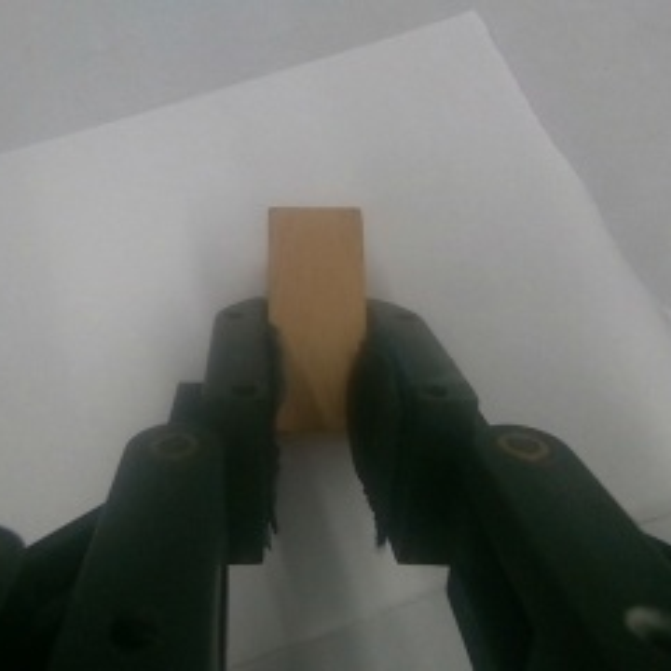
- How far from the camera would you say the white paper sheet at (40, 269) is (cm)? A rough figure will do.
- 12 centimeters
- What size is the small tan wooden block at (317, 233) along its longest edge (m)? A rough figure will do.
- 0.03 meters
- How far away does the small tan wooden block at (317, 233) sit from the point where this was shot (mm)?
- 93 millimeters
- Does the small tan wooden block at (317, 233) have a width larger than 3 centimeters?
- nope
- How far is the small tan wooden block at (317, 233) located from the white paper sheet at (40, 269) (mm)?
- 57 millimeters
